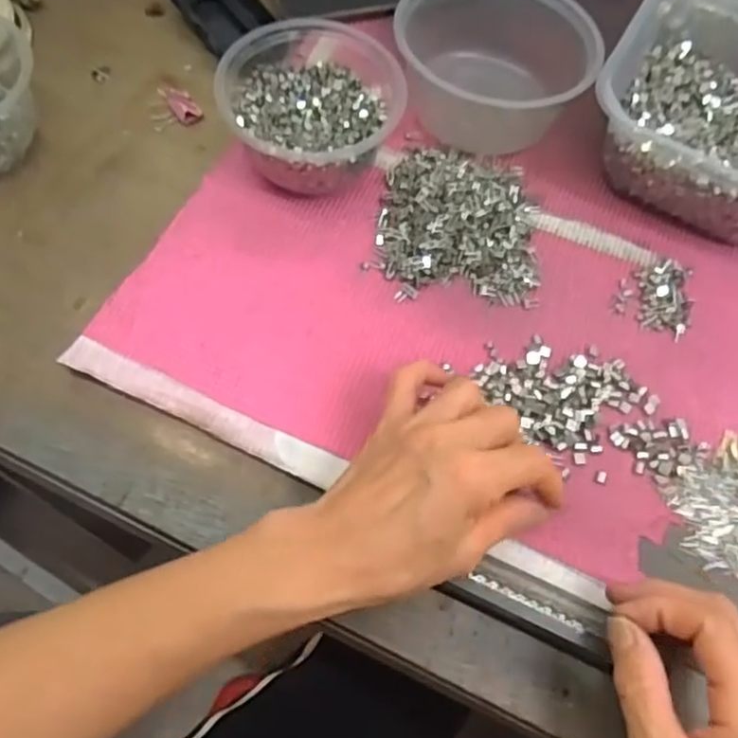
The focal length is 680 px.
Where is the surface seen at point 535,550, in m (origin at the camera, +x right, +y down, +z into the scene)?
(0.090, 0.098, 0.365)

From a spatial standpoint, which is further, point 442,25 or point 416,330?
point 442,25

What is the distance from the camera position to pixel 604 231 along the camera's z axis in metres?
0.460

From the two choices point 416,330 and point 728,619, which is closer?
point 728,619

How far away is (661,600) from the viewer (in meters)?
0.305

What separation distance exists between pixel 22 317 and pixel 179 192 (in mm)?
135

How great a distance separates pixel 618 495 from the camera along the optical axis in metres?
0.380

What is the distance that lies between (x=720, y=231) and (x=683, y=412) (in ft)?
0.431

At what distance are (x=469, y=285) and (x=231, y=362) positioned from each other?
0.512 feet

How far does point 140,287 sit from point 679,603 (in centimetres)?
33.8

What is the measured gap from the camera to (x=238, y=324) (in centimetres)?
40.9

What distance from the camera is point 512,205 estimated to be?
1.461 feet

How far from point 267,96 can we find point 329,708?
457 mm

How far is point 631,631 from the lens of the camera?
30.4 cm

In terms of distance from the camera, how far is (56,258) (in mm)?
436

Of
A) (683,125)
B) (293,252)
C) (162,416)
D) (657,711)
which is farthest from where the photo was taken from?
(683,125)

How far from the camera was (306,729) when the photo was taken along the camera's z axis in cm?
52.4

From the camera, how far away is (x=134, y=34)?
0.525m

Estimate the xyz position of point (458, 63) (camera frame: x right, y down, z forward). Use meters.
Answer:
(0.066, -0.226, 0.496)

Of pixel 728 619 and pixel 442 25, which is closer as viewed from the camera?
pixel 728 619

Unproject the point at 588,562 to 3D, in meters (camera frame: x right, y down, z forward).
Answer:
(0.118, 0.104, 0.364)

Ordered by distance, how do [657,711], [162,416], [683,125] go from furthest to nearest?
[683,125]
[162,416]
[657,711]

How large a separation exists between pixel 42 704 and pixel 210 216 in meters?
0.287
